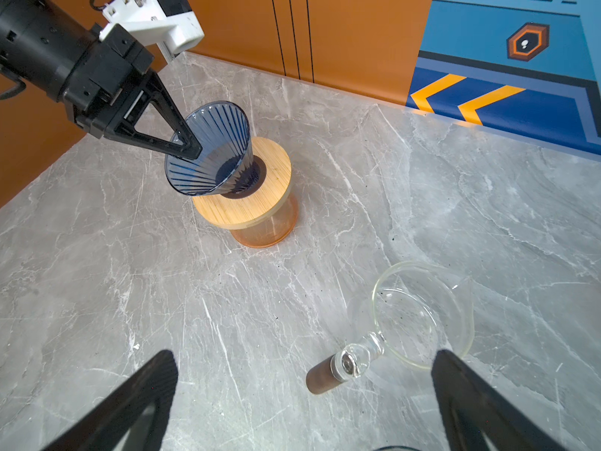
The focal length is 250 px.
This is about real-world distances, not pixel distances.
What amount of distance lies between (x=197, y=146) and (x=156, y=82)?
6.4 centimetres

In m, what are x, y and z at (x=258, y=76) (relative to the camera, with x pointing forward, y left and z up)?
(0.549, 0.090, 0.306)

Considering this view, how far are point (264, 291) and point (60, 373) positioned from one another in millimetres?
262

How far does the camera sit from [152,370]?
3.24 inches

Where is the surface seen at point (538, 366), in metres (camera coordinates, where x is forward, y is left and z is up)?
(0.258, -0.247, -0.136)

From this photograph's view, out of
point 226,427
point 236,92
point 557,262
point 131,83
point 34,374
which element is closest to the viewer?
point 131,83

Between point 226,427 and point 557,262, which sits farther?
point 557,262

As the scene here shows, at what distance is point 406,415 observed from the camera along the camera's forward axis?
0.257 metres

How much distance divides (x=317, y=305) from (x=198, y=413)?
16.7 cm

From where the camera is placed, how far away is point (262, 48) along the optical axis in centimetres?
55.1

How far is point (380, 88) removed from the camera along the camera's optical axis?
481 millimetres

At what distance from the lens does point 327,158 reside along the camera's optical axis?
16.54 inches

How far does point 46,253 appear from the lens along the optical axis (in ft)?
1.341

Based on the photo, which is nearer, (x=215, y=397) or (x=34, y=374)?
(x=215, y=397)

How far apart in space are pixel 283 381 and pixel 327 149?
1.067 feet

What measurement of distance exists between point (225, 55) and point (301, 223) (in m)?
0.499

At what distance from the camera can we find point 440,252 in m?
0.325

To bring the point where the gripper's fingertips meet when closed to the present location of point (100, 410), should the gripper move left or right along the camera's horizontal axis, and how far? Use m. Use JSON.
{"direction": "left", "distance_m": 0.053}

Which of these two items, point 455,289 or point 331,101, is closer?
point 455,289

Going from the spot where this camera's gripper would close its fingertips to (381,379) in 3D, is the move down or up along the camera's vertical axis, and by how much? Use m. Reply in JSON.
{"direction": "down", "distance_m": 0.106}

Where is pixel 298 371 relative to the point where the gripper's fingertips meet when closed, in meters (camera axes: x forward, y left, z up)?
(0.192, 0.004, -0.104)

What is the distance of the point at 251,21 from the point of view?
51.2cm

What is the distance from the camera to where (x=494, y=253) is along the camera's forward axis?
1.034 feet

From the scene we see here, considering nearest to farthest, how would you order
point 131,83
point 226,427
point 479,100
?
point 131,83 < point 226,427 < point 479,100

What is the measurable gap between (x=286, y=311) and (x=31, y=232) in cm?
45.0

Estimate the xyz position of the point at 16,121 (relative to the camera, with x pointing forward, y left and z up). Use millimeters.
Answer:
(472, 517, 178)

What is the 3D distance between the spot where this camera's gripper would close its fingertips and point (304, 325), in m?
0.222
